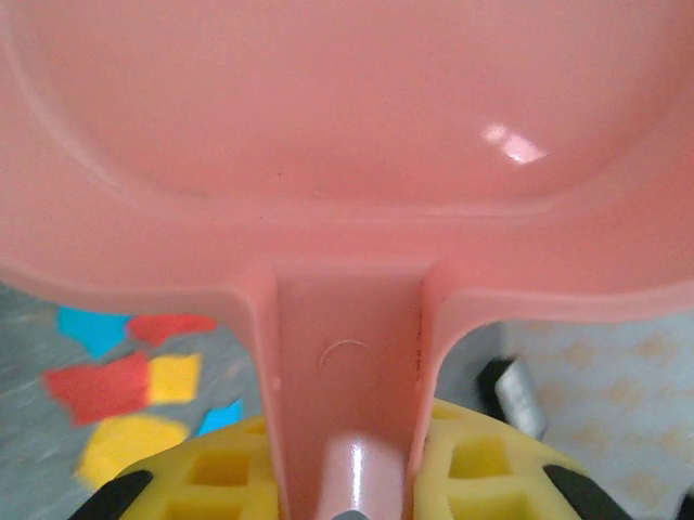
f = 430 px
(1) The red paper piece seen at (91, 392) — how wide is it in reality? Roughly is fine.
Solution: 4 cm
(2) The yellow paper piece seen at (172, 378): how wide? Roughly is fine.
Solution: 4 cm
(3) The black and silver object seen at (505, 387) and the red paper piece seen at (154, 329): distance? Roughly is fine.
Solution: 56 cm
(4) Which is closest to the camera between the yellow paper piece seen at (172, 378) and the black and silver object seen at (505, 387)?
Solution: the yellow paper piece
